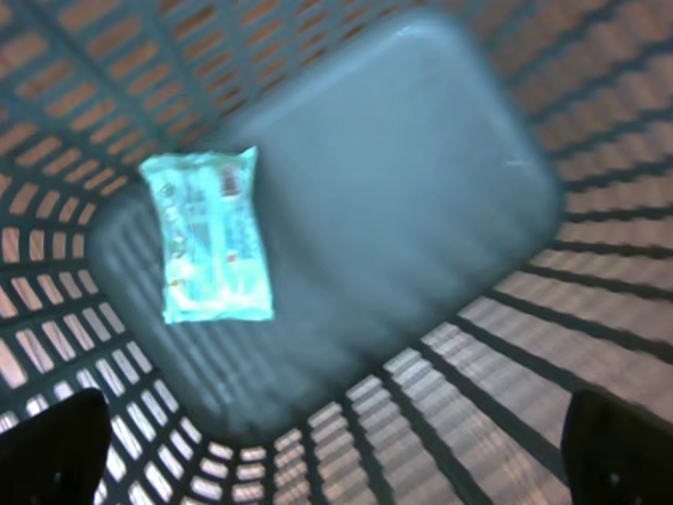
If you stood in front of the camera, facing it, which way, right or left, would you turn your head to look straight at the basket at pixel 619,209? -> Left.
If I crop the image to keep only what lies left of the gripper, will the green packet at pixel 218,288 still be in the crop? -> Yes.
